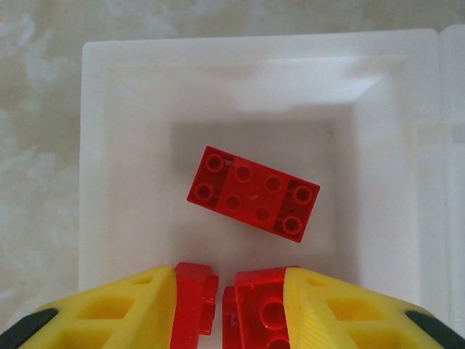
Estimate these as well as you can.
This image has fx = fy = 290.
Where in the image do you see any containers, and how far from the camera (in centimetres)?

x=123, y=65, 9.9 cm

